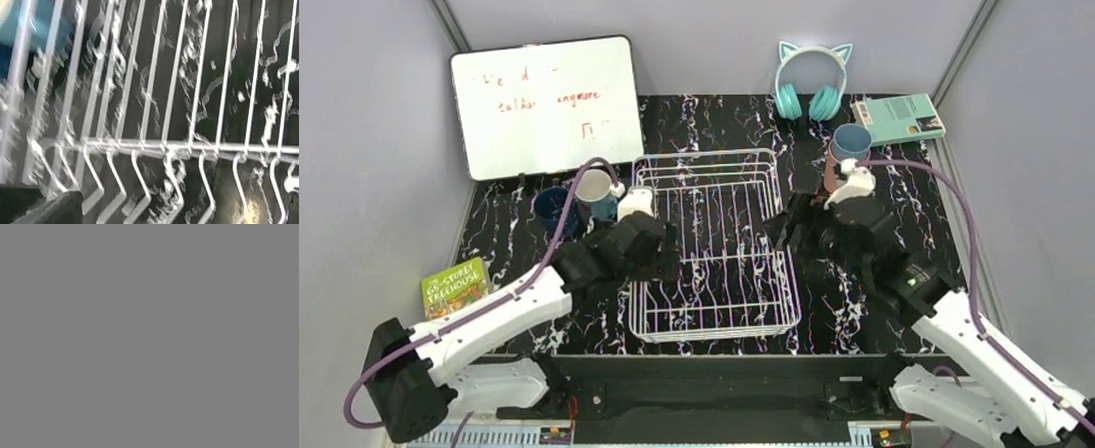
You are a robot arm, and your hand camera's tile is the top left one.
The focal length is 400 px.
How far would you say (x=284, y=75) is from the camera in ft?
1.23

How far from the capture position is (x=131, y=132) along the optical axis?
0.46 m

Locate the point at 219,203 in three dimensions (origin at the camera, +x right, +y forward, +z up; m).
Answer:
(0.069, 0.379, -0.090)

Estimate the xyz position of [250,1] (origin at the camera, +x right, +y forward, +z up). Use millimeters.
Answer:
(105, 416, 114)

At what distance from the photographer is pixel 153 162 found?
434 millimetres

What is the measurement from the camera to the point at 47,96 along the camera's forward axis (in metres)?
0.56

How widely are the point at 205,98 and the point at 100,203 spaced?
172 millimetres

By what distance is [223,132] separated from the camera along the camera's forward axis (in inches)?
15.58

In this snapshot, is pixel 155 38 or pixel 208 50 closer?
pixel 208 50

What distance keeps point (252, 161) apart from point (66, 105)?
26.5 cm

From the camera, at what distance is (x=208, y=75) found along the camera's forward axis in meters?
0.42

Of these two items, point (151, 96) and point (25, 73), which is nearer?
point (151, 96)

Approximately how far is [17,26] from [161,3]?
168 millimetres

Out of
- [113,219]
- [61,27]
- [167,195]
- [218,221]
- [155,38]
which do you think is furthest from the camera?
[61,27]

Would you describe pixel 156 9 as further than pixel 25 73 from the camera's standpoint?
No

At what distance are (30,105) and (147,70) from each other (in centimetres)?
19.5

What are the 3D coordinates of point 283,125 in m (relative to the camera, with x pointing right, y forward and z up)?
(0.124, 0.363, -0.013)

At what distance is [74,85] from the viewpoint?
1.746 feet

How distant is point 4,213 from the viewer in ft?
0.97

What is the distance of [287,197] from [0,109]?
1.435ft

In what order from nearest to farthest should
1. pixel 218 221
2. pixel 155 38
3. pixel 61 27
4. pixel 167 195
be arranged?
1. pixel 218 221
2. pixel 167 195
3. pixel 155 38
4. pixel 61 27

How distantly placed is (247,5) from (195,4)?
63 mm

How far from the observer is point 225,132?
394mm
